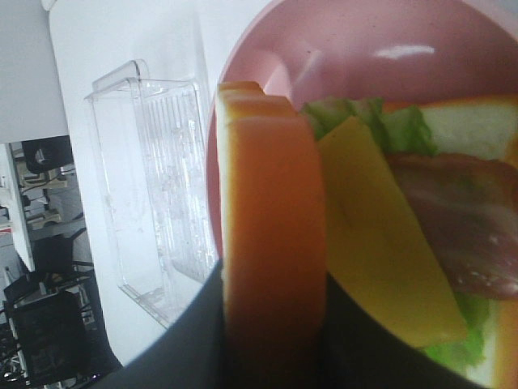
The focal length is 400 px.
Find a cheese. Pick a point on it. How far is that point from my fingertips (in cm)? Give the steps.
Where the fingertips would meet: pixel (259, 285), depth ≈ 12.0 cm
Cheese: pixel (382, 259), depth ≈ 14.6 cm
Ahead = object depth − fingertip depth = 14.6 − 12.0 = 2.6 cm
Right of the fingertips ≈ 4.4 cm
Down from the fingertips ≈ -0.3 cm
Distance = √(ahead² + right² + down²) = √(2.6² + 4.4² + (-0.3)²) = 5.1 cm
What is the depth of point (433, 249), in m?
0.13
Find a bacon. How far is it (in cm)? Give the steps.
Pixel: (461, 194)
Edge pixels: (452, 154), (452, 286)
Apparent size = 286 − 154 = 132 px
Actual size ≈ 4.2 cm
Depth = focal length × actual size / apparent size = 400 × 4.2 / 132 = 12.7 cm
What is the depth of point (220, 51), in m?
0.27
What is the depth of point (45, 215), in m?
3.46
